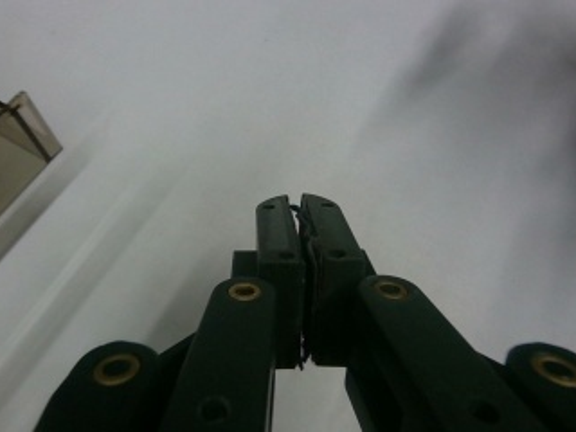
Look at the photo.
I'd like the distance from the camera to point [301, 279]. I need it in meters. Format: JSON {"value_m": 0.081}
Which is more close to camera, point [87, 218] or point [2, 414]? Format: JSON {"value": "point [2, 414]"}
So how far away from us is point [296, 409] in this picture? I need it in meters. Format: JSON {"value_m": 0.136}
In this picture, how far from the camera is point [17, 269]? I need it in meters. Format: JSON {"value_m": 0.146}
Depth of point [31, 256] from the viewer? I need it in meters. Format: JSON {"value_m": 0.149}
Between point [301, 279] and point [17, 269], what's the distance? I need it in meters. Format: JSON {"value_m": 0.128}
